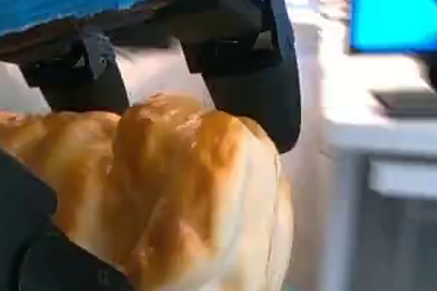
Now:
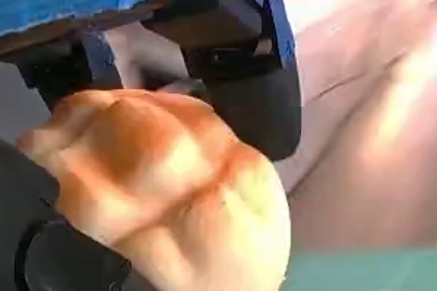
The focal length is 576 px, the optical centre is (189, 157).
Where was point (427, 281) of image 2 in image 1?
out of view
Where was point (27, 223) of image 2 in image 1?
on the gripper
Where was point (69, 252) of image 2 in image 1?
on the gripper
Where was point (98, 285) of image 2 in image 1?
on the gripper
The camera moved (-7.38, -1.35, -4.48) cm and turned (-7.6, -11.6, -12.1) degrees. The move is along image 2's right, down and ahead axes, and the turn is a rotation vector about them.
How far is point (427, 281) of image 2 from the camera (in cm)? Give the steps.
Match in image 1: out of view, so can't triangulate
Depth by eye ≈ 56.3 cm
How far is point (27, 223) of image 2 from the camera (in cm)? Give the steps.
Match in image 1: it moves with the camera, so can't triangulate
Depth by eye ≈ 9.1 cm
